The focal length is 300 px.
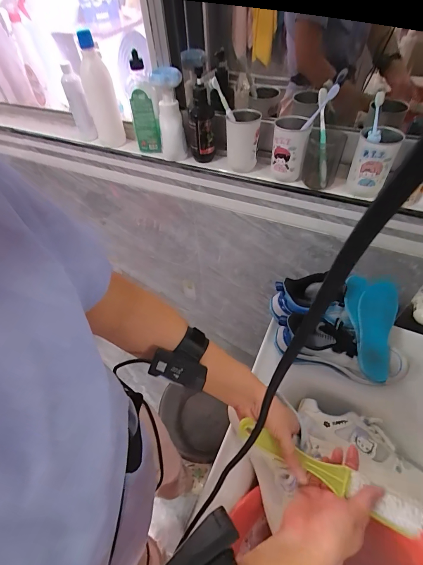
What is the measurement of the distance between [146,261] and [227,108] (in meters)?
0.709

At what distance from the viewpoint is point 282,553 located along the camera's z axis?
0.287 metres

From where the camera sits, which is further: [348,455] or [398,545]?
[398,545]

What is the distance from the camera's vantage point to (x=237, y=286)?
1053 millimetres

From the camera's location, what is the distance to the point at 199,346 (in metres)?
0.403

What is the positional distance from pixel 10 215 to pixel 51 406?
5.67 inches

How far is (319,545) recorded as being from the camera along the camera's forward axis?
291 mm

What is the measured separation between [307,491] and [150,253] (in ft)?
3.095

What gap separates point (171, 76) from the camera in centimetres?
67.2

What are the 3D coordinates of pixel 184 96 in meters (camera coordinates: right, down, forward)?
(-0.069, -0.471, 0.751)

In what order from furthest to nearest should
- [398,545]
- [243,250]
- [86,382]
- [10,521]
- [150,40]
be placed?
[243,250]
[150,40]
[398,545]
[86,382]
[10,521]

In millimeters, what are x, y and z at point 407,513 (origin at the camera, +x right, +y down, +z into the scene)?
(230, 270, 348)

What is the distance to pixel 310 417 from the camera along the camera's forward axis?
530 millimetres

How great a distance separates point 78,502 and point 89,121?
895 mm

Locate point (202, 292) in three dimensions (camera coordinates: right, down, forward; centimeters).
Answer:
(-3.6, 3.9, 120.1)

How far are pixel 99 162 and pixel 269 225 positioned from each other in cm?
55.6

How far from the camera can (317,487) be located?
374 millimetres

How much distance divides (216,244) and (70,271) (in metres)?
0.687

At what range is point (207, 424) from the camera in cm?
127.9

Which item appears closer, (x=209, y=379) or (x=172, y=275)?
(x=209, y=379)

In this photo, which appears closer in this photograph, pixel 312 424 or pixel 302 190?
pixel 312 424

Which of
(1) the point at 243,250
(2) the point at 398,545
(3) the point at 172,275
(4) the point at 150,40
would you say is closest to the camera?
(2) the point at 398,545

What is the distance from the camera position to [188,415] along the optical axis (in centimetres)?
133.3
